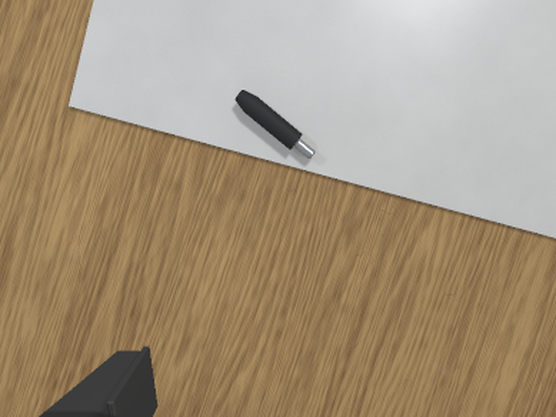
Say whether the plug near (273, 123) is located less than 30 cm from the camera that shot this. Yes.
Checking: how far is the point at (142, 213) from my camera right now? 24.7 cm.
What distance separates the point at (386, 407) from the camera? 24.8 cm.
